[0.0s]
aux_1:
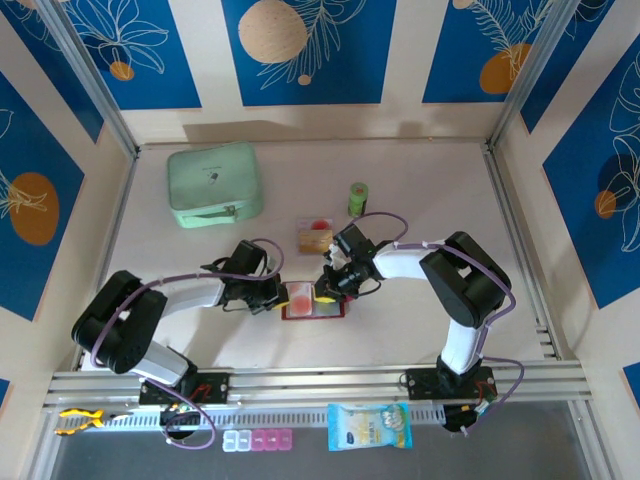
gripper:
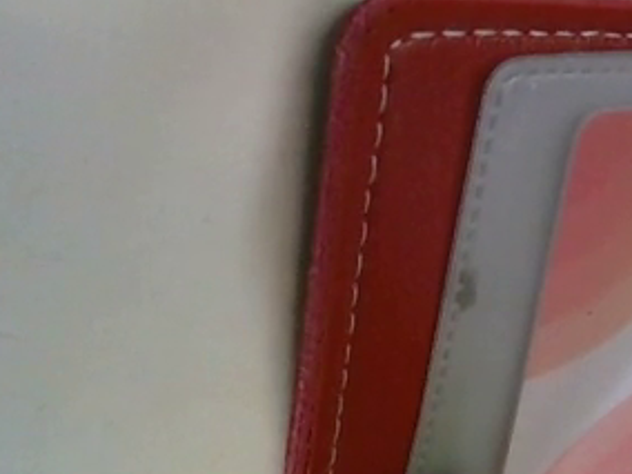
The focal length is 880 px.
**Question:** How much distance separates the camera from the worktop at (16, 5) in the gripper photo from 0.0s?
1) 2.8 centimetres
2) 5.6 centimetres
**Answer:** 2

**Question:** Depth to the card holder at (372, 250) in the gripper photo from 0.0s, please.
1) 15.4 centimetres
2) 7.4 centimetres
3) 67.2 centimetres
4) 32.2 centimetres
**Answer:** 2

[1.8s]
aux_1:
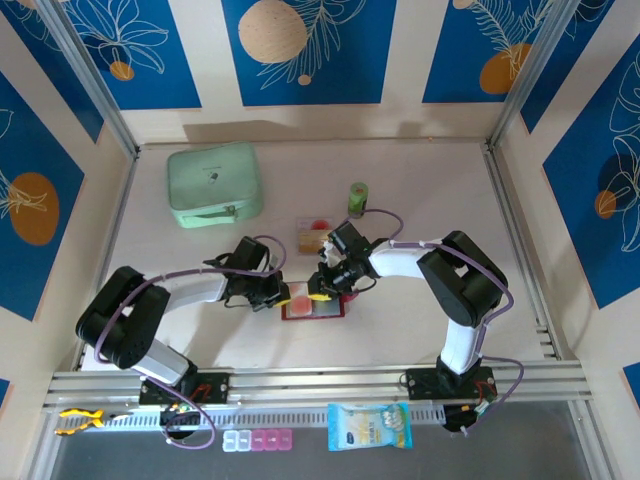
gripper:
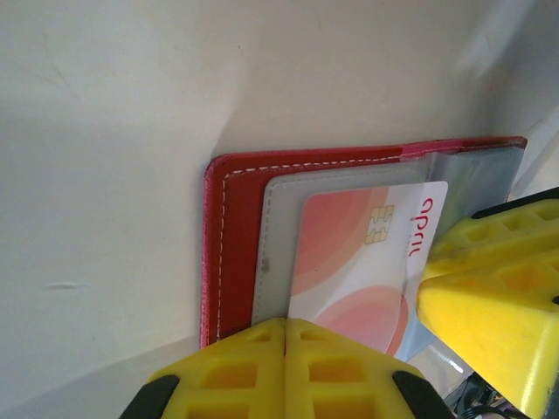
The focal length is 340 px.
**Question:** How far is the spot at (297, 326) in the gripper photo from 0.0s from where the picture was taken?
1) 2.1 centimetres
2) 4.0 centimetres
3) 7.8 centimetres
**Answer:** 3

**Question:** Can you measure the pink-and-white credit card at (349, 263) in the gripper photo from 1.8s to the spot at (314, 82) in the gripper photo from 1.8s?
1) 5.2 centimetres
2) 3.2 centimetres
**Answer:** 1

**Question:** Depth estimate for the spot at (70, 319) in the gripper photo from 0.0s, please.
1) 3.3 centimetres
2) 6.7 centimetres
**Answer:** 2

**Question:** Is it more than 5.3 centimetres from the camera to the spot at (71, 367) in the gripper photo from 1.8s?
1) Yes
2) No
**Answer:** 1

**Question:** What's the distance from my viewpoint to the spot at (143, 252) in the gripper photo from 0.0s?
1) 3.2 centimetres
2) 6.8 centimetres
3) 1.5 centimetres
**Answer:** 2

